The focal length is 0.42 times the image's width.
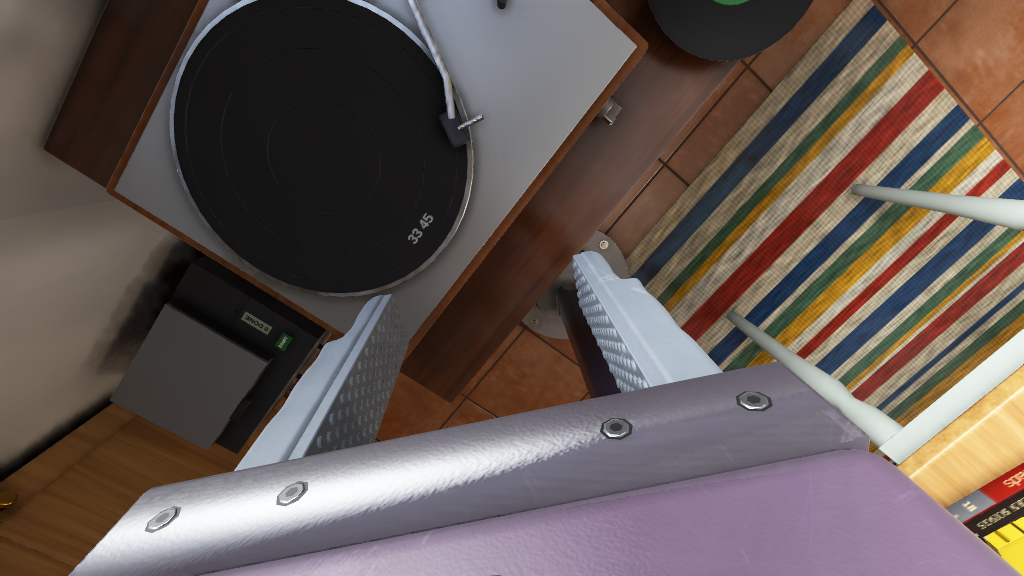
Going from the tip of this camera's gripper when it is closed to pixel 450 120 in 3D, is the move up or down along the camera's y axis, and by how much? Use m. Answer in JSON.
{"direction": "up", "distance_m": 0.150}

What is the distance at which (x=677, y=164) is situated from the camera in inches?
49.78

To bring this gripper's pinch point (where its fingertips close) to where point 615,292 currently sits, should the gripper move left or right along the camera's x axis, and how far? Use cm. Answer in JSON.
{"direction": "right", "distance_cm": 4.2}

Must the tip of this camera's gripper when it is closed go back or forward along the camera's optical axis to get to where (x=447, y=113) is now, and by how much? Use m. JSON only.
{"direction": "forward", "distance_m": 0.197}

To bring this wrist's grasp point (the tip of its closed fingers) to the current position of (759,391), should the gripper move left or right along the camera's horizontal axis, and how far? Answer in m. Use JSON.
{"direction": "right", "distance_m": 0.048}

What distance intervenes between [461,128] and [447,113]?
0.02 m

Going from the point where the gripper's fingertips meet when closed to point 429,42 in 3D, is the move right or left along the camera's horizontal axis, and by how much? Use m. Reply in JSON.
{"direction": "left", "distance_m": 0.057}

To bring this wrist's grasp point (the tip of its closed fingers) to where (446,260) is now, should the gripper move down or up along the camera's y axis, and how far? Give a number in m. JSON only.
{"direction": "up", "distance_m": 0.033}

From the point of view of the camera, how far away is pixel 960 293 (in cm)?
142.7

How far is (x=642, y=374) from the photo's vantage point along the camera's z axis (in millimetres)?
97

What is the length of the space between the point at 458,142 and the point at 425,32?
0.09 meters

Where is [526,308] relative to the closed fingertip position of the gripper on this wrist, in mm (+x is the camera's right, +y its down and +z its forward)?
(28, 20, 365)

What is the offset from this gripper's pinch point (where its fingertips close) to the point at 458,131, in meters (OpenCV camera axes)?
(-0.037, -0.141, 0.202)

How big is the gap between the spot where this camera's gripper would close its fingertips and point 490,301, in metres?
0.36

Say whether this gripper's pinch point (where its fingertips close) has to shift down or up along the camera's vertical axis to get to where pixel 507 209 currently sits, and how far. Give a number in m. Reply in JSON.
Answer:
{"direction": "up", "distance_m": 0.083}

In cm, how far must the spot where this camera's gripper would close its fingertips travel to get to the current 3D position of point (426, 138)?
26.7

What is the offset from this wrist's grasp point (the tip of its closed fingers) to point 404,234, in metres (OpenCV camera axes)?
(-0.094, -0.057, 0.245)

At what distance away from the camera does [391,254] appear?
436mm

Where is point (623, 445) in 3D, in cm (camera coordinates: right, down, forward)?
(1.6, 2.2, 6.3)
